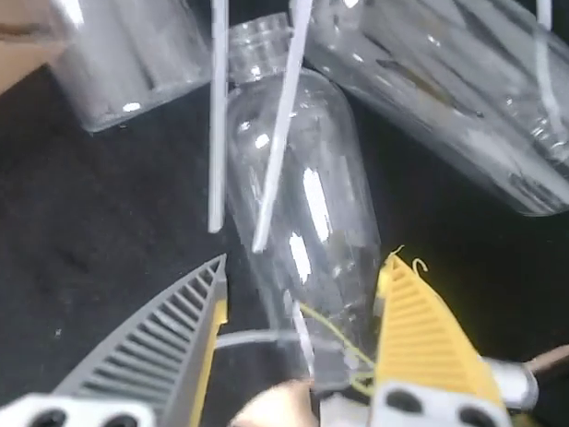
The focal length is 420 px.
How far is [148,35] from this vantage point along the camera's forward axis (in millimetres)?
133

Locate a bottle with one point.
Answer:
[294,179]

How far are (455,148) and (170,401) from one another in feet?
0.403

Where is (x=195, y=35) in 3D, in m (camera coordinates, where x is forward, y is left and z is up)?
(0.139, 0.029, 0.059)

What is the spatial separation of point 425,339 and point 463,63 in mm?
93

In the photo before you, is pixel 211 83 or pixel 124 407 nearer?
pixel 124 407

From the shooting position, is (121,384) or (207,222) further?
(207,222)

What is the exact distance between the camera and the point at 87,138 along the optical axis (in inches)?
6.03

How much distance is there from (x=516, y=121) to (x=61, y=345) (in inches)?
7.87

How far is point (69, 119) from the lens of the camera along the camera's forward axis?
0.151 metres

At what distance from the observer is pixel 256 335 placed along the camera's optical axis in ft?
0.592

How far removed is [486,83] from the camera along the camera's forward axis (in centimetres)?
14.2

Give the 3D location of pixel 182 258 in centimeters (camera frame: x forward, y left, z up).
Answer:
(16.9, 4.1, -1.8)

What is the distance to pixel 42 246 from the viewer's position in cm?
16.6

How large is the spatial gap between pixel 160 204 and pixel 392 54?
0.326ft

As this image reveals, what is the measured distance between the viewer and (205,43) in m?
0.141

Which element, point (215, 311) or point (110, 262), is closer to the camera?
point (215, 311)

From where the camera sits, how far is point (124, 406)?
73mm
